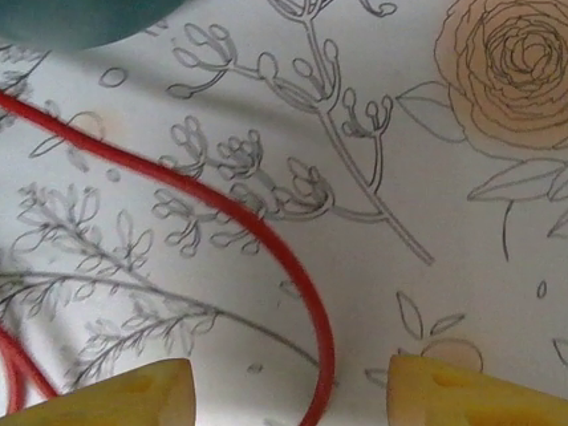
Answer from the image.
Question: distance camera the surface at 69,385
Answer: 121 mm

Question: At what distance from the camera does the surface at 285,292 appear?
Answer: 112 mm

Question: Give me the direct distance from the surface at 69,385 to the surface at 32,174.
Answer: 49 mm

Question: Depth of the surface at 32,174 from the viewer?
Answer: 118 mm

